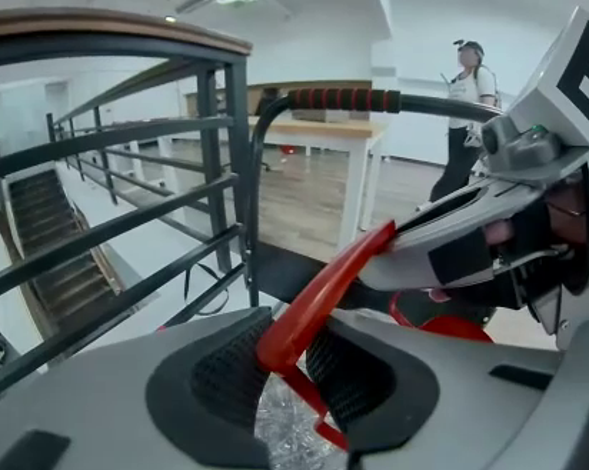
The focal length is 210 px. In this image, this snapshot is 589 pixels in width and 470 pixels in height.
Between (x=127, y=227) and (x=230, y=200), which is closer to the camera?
(x=127, y=227)

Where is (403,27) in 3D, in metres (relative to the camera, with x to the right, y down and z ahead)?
(1.868, -3.273, 2.368)

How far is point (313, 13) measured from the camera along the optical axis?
2.81m

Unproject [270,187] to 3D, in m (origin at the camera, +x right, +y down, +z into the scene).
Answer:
(-0.256, -0.514, 2.314)

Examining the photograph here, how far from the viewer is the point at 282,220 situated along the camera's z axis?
5.560 feet

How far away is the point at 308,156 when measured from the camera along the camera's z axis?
3740mm

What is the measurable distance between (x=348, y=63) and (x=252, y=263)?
422.9 centimetres

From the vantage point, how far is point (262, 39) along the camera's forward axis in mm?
3465

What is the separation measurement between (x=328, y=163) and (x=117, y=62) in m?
5.76

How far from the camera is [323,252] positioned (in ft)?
4.43

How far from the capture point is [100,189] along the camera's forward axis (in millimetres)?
1869

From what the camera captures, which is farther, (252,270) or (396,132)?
(396,132)

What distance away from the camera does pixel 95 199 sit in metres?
1.79

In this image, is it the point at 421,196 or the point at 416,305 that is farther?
the point at 421,196

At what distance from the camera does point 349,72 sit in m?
3.21

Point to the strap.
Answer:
[309, 320]

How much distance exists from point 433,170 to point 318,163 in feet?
6.36

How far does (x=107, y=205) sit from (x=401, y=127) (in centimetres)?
435.3
